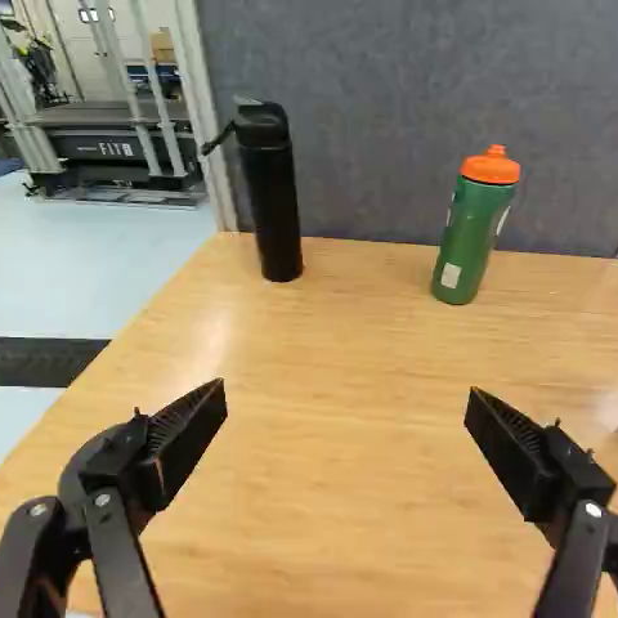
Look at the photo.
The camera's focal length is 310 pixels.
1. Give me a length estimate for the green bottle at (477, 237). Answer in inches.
8.3 inches
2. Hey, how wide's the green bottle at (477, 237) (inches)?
2.7 inches
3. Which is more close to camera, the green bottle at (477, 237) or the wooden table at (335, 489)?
the wooden table
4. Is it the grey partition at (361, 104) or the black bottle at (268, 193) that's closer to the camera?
the black bottle
